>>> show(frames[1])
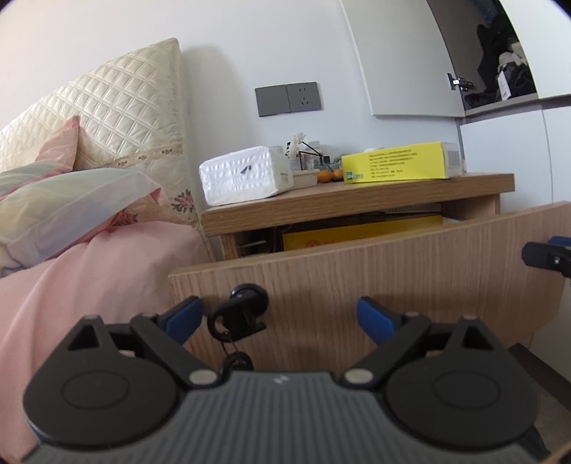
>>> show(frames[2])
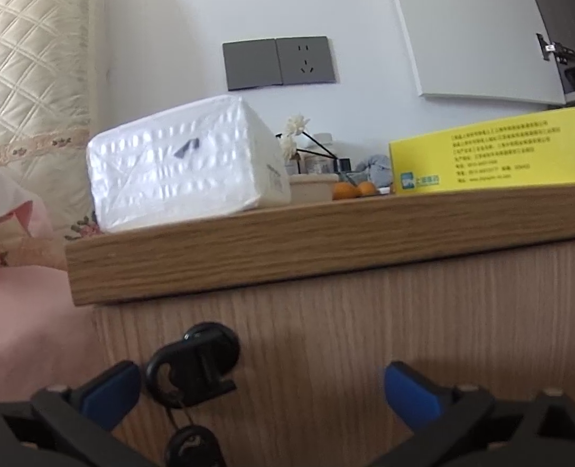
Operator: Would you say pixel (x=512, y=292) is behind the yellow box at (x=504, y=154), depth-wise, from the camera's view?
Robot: No
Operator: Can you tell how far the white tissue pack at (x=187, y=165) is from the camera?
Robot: It's 6.9 inches away.
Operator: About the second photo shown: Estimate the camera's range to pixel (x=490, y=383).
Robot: 6.1 inches.
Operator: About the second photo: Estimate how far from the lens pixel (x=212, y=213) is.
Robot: Around 6.9 inches.
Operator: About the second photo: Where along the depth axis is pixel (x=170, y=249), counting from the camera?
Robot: Looks like 5.1 inches.
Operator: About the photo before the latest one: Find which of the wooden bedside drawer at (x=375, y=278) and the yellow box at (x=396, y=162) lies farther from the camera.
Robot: It's the yellow box.
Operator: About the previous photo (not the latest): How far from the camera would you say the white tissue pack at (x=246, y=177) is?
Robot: Maybe 11.1 inches.
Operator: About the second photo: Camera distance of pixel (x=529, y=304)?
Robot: 6.1 inches from the camera.
